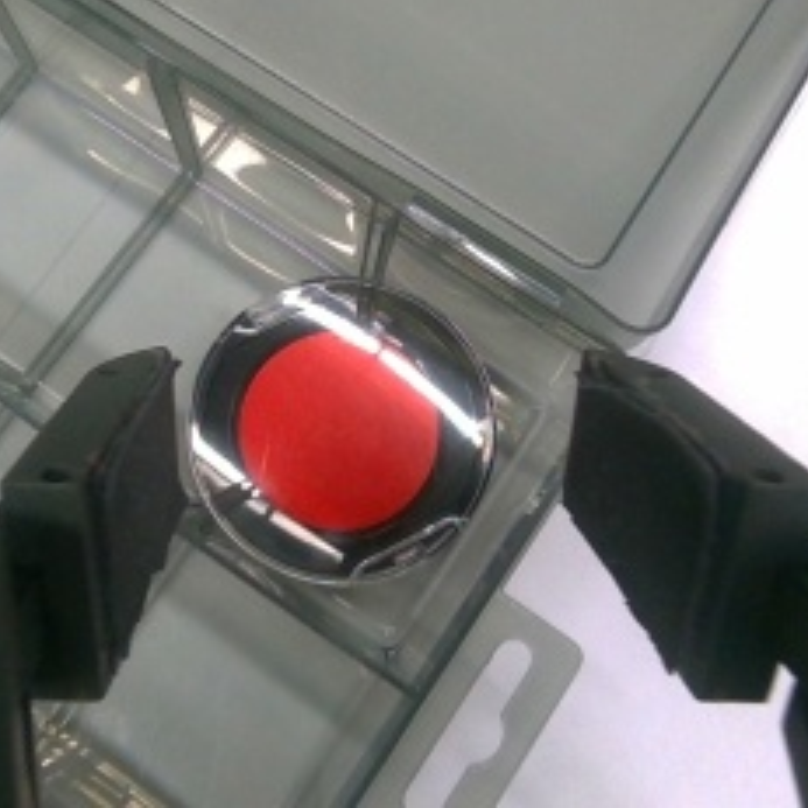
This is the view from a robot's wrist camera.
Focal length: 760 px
Input: The red disc less wide than 8 centimeters? Yes or no?
Output: Yes
Input: Camera distance of the red disc?
Output: 15.2 centimeters
